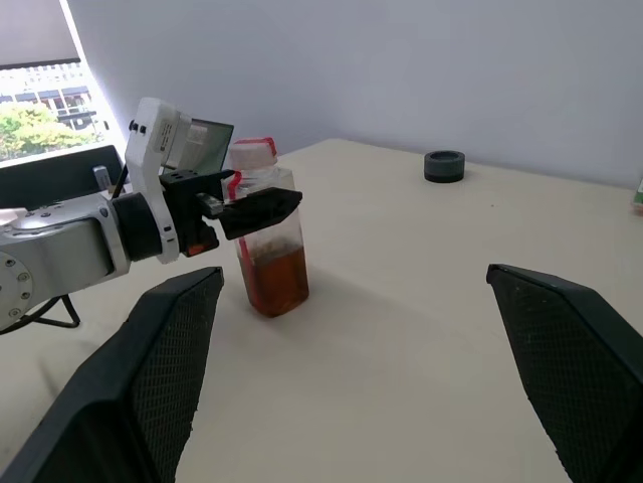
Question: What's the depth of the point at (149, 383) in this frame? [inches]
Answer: 2.5 inches

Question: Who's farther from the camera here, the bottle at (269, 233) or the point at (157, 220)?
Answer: The bottle at (269, 233)

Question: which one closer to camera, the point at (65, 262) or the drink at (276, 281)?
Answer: The point at (65, 262)

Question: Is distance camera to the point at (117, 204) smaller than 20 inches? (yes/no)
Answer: Yes

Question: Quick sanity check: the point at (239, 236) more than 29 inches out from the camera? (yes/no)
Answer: No

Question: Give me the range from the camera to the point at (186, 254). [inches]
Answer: 12.7 inches

